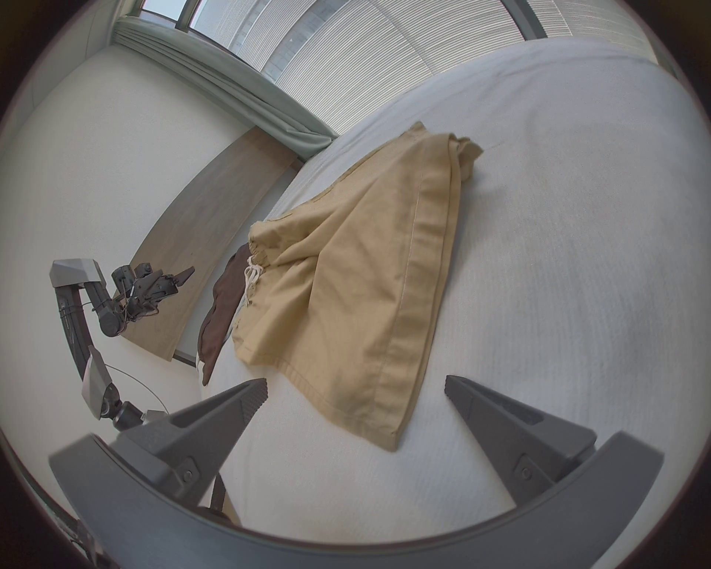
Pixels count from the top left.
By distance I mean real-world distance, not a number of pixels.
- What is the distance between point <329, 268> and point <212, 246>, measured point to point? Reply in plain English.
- Roughly 99.1 centimetres in a straight line.
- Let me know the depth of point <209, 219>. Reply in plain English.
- The depth is 82.4 centimetres.
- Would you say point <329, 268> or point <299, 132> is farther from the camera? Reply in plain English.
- Point <299, 132> is further away.
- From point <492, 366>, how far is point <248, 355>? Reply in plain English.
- Estimated: 22.9 centimetres.
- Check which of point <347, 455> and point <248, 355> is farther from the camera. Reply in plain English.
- Point <248, 355> is further.
